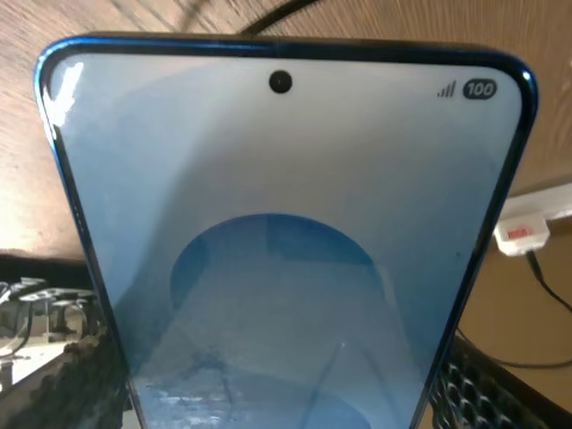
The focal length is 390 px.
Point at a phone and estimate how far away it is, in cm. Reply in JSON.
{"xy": [288, 166], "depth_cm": 6.3}
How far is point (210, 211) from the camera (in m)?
0.068
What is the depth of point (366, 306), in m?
0.078
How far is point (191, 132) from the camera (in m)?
0.060
